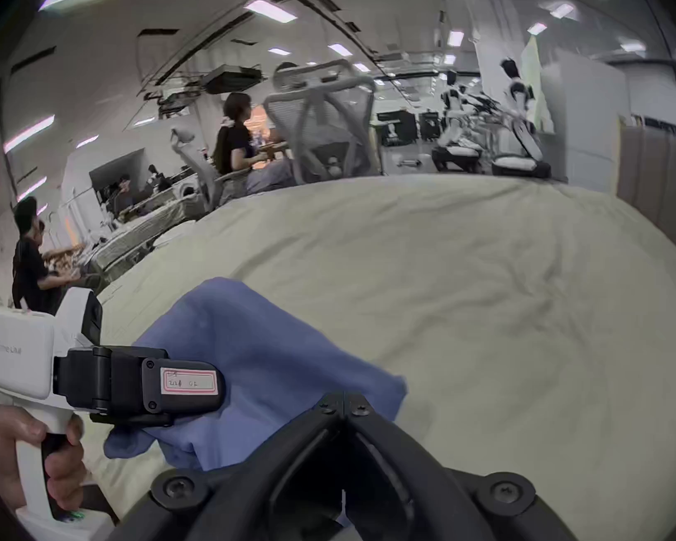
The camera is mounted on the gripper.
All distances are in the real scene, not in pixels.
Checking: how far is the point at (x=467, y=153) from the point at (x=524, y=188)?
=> 2.874 m
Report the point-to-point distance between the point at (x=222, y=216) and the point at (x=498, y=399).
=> 1.063 m
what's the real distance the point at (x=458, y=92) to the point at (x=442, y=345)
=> 3.658 m
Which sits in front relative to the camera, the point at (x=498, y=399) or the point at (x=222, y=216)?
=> The point at (x=498, y=399)
